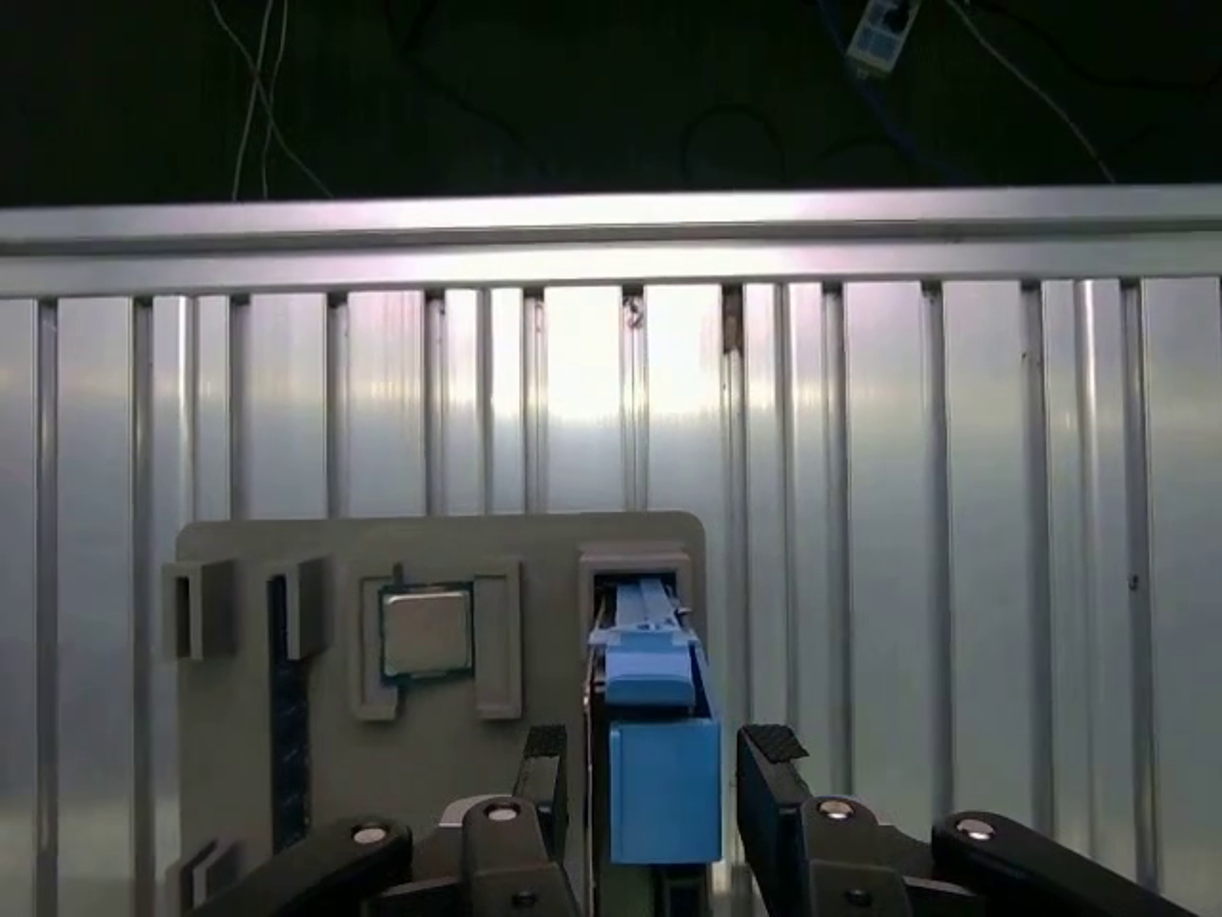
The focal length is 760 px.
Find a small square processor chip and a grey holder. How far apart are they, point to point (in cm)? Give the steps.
Small square processor chip: at (422, 633), depth ≈ 28.4 cm
Grey holder: at (247, 554), depth ≈ 29.5 cm
Difference across the image ≈ 7.7 cm
Depth difference = 29.5 − 28.4 = 1.1 cm
Straight-line distance = √(difference across the image² + depth difference²) = √(7.7² + 1.1²) = 7.8 cm
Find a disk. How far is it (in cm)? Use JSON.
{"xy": [652, 661], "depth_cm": 14.5}
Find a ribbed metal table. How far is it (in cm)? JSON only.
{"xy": [917, 476], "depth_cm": 30.3}
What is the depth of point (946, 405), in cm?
30.3
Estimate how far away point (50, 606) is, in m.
0.306
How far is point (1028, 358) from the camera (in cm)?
30.6
